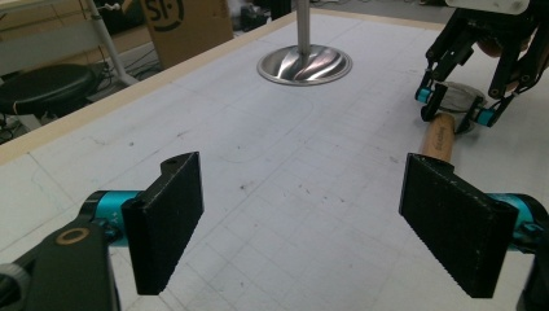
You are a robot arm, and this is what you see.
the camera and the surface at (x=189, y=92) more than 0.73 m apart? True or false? false
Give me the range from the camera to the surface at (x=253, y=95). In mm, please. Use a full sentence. The distance from the camera to the surface at (x=253, y=95) is 386 mm.
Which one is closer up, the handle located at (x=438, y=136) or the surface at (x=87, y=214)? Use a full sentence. From the camera's viewpoint, the closer of the handle located at (x=438, y=136) and the surface at (x=87, y=214) is the surface at (x=87, y=214).
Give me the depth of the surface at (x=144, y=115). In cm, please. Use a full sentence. The estimated depth of the surface at (x=144, y=115) from the camera is 36.8 cm.
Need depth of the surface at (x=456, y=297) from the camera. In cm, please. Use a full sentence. The surface at (x=456, y=297) is at a depth of 17.6 cm.
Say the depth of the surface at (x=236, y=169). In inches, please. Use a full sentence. From the viewpoint of this photo, the surface at (x=236, y=169) is 11.0 in away.
